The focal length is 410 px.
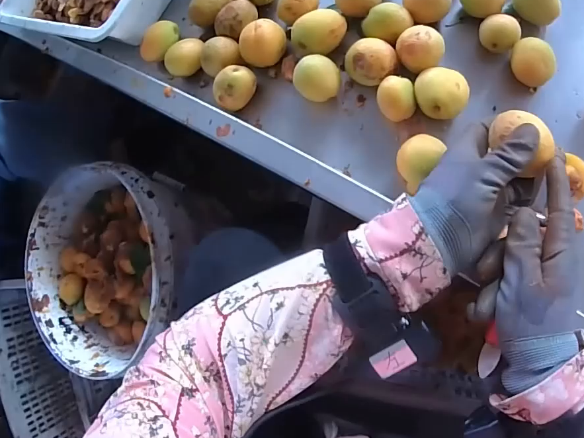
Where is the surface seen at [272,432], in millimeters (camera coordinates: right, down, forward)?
(-28, 185, 330)

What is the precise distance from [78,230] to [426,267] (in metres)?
0.630

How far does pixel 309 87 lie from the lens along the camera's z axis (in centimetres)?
37.4

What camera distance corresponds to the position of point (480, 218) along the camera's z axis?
0.247m

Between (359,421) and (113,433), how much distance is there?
0.695 m

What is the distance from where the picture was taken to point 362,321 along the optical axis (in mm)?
258

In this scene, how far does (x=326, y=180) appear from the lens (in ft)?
1.130

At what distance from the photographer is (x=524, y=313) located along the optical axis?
222mm

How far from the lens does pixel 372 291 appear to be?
0.256m

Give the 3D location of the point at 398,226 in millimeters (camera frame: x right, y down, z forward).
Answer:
(67, 5, 252)

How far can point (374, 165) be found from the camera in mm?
401

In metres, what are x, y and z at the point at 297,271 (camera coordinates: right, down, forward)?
(0.004, 0.035, 0.275)

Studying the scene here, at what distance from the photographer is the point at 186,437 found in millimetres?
215

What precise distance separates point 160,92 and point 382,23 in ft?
0.752

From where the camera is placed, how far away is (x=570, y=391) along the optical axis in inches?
7.83
